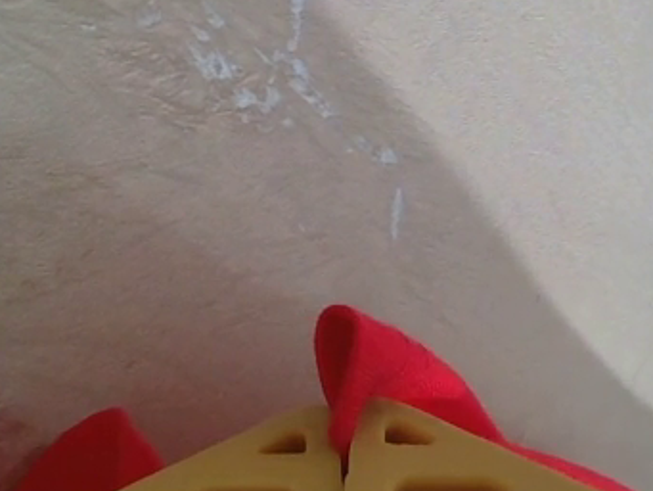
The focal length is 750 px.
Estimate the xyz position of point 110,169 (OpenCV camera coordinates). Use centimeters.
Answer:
(-4.3, -1.5, 14.9)

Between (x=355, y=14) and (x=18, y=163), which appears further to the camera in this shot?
(x=355, y=14)

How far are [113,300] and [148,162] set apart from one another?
3.0cm

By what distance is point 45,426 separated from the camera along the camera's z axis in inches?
6.16

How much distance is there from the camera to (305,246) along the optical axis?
0.185 m

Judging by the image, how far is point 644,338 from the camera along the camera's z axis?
306 mm

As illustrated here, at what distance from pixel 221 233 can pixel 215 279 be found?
0.011 meters

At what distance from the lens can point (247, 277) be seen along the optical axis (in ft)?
0.582

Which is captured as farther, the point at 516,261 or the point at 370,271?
the point at 516,261

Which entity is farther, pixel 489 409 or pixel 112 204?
pixel 489 409

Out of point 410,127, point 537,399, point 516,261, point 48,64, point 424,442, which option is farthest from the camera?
point 537,399

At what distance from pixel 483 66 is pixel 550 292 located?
89 millimetres

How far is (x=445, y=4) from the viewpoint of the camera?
0.192m

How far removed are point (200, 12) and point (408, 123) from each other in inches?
2.65

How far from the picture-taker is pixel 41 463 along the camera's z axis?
0.516 ft

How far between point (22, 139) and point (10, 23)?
0.069 ft

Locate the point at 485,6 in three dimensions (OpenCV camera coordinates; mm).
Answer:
(44, -66, 202)

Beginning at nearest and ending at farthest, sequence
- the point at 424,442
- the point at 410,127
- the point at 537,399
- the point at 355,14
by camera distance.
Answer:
the point at 424,442 < the point at 355,14 < the point at 410,127 < the point at 537,399

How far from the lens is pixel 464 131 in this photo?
8.25 inches

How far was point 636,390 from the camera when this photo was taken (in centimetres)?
31.3

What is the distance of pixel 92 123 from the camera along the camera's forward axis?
0.144 metres

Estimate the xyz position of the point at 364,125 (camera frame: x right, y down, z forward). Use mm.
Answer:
(10, -30, 187)

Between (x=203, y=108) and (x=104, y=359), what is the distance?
5.7cm
